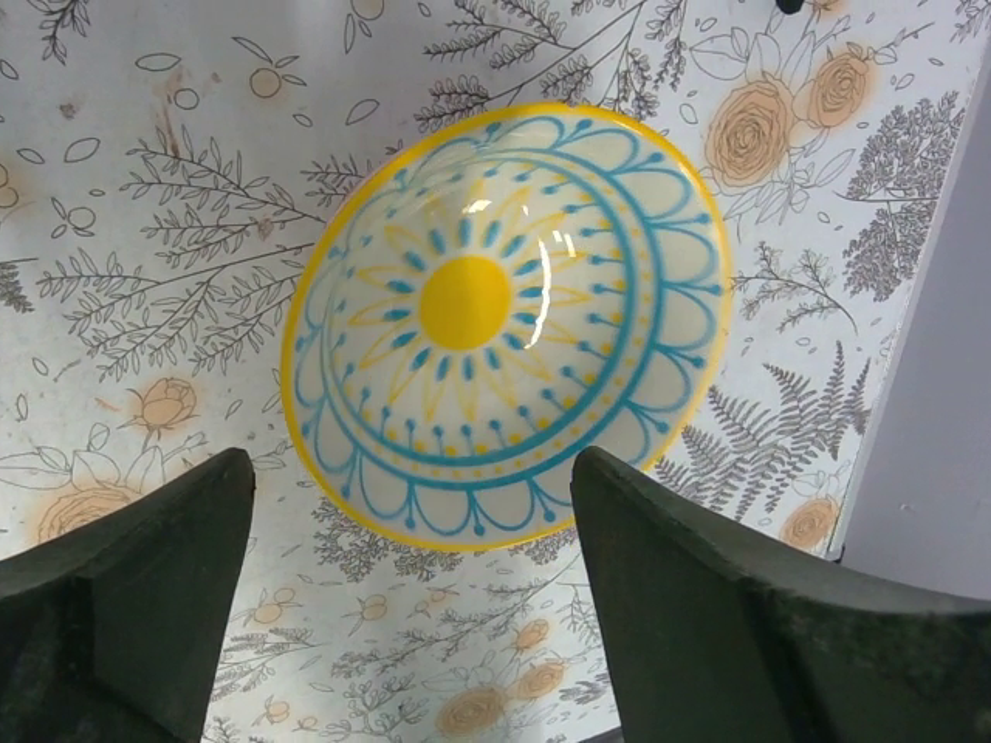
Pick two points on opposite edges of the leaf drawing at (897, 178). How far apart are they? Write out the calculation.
True size ≈ 8.3 cm
Edges: (861, 293), (922, 100)
Size in the image = √((922 - 861)² + (293 - 100)²) = 202 px
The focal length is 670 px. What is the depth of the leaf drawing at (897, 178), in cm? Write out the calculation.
Depth = focal length · true size / size in the image = 670 · 8.3 / 202 = 27.5 cm
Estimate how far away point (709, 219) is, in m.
0.172
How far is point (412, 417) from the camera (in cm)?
20.2
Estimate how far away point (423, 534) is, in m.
0.194
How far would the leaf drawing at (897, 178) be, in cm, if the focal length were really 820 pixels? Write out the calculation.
Depth = focal length · true size / size in the image = 820 · 8.3 / 202 = 33.7 cm
